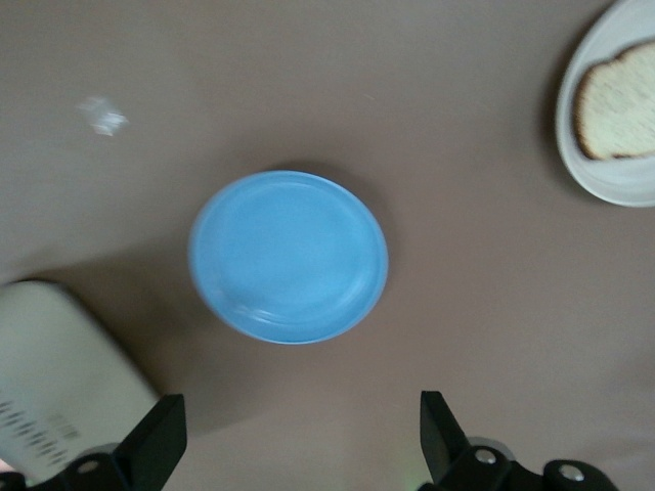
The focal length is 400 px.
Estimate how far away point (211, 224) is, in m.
0.402
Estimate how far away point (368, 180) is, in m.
0.401
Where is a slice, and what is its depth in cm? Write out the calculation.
Position in the image: (615, 97)
Opposite edges: (614, 59), (614, 158)
Apparent span = 158 − 59 = 99 px
Real span ≈ 8.8 cm
Distance from the camera = focal length × real span / apparent span = 400 × 8.8 / 99 = 35.6 cm
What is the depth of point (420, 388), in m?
0.512
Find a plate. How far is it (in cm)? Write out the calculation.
Position in the image: (290, 260)
Opposite edges: (189, 257), (387, 257)
Apparent span = 387 − 189 = 198 px
Real span ≈ 20.4 cm
Distance from the camera = focal length × real span / apparent span = 400 × 20.4 / 198 = 41.2 cm
